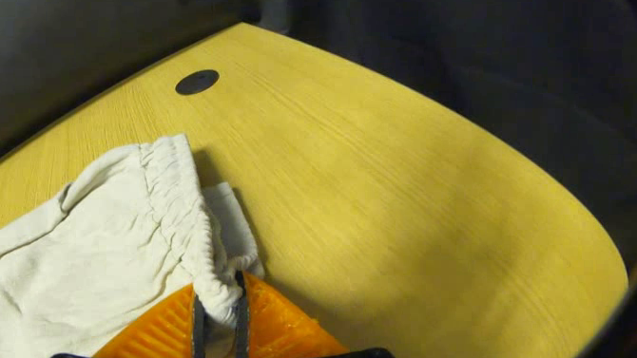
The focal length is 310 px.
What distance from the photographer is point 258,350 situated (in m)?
0.085

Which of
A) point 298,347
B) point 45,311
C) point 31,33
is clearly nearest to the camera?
point 298,347

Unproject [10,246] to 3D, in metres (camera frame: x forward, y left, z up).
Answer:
(0.153, 0.249, -0.078)

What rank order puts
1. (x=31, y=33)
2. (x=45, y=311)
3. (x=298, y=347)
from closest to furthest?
(x=298, y=347)
(x=45, y=311)
(x=31, y=33)

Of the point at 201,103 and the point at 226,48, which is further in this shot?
the point at 226,48

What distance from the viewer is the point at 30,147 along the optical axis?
28.6 cm

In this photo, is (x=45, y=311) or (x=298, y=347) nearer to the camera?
(x=298, y=347)

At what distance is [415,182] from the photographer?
203 millimetres

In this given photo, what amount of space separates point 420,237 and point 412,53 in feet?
1.566

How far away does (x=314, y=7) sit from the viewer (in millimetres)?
515

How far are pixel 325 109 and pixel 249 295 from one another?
0.649 feet

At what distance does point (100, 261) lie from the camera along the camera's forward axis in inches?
6.24

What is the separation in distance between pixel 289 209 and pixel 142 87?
315 mm

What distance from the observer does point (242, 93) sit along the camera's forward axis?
11.93 inches

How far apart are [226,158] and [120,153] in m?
0.087

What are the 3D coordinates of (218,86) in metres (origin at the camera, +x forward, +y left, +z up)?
(0.320, 0.111, 0.121)

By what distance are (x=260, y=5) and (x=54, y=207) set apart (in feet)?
1.593

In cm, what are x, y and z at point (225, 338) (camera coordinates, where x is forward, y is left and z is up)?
(10.8, 3.2, -7.7)

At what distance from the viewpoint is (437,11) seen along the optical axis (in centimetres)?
42.1

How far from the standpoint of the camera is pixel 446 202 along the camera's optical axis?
19.0 centimetres

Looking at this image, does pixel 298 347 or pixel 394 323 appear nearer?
pixel 298 347

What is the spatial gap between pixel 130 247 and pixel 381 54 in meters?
0.586

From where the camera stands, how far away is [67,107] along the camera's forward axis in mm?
334
